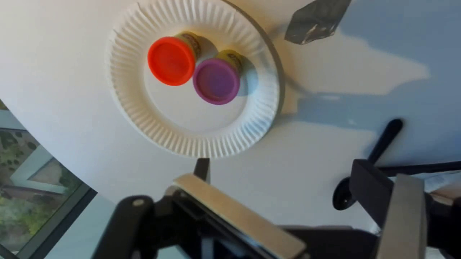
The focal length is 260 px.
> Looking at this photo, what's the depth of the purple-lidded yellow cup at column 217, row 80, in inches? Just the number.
10.8
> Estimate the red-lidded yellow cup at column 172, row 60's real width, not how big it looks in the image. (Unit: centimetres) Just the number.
5.1
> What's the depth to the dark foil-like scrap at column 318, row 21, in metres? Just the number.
0.271
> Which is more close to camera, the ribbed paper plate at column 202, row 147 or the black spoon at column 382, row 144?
black spoon
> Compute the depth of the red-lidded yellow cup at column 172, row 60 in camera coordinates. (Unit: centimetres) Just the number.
27.1
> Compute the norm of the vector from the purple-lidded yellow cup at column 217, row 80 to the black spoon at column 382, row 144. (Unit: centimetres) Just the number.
21.8
